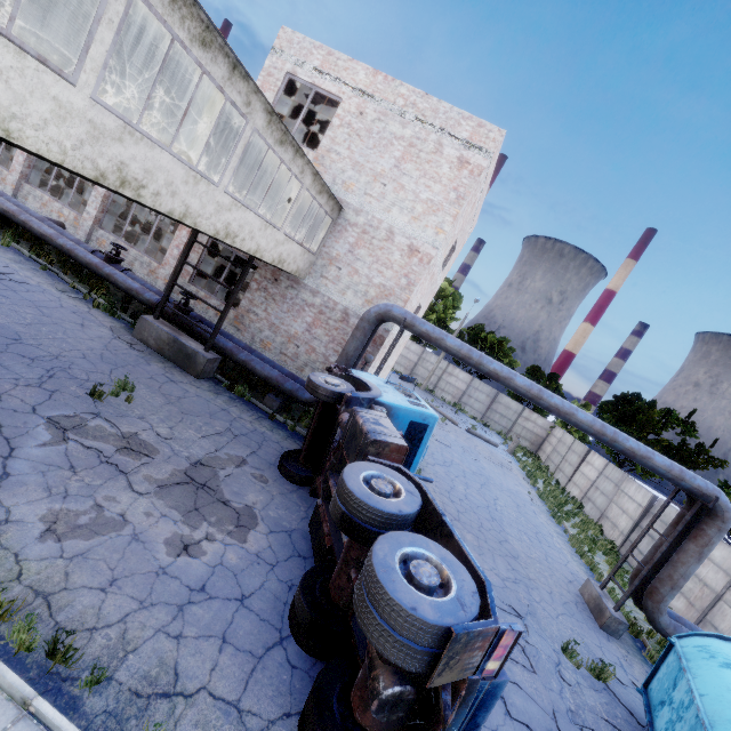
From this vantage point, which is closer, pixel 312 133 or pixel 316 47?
pixel 316 47

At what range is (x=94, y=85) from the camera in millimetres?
4973

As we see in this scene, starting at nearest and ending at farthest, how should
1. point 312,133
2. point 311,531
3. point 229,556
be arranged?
point 229,556, point 311,531, point 312,133

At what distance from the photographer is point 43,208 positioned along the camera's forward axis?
16734 millimetres

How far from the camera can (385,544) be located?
4238 mm

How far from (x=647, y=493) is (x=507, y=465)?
7734mm

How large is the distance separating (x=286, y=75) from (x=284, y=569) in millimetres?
16932

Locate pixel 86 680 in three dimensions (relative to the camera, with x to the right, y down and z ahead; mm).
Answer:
(-2923, 3294, 3826)

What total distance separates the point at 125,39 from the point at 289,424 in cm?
1058

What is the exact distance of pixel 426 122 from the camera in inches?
523

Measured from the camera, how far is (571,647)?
8750 mm

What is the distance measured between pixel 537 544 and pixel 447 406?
22.0 metres

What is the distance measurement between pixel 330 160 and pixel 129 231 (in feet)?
58.1

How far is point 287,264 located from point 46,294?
25.9 feet

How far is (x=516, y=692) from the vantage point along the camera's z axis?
6910 mm

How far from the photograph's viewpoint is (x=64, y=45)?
15766mm

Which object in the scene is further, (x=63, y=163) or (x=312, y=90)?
(x=312, y=90)

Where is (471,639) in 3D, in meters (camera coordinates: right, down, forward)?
(1.01, 2.61, 3.49)

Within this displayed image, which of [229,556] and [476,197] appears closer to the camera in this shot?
[229,556]

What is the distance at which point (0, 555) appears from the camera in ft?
15.0

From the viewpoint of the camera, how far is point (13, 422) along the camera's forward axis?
21.5 feet

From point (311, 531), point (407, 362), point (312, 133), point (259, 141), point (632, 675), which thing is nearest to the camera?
point (311, 531)

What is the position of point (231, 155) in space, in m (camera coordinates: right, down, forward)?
(-2.86, -4.47, 7.79)
